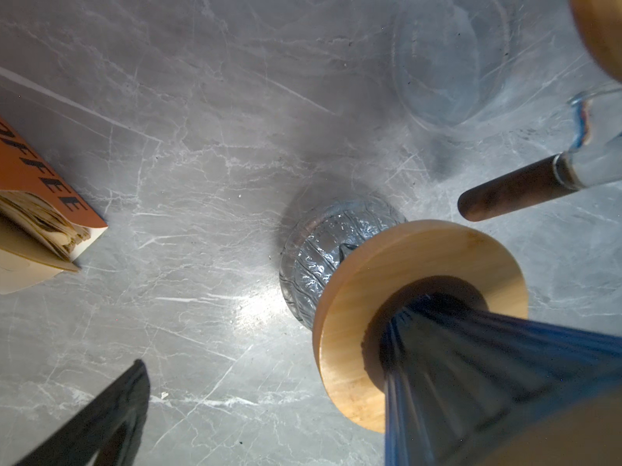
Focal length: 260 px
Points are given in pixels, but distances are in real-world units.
### How far is pixel <581, 299> away from pixel <504, 319>?
30.0 cm

### Tell me how far it is between pixel <238, 311> and pixel <528, 151>.
27.4 cm

### Need to know the nearer one: pixel <406, 258> or pixel <179, 301>.
pixel <406, 258>

### So how far away from us is pixel <528, 151> in this picture?
24.3 cm

### Okay, pixel <238, 311> versus pixel <504, 319>: which one's closer to the camera?
pixel <504, 319>

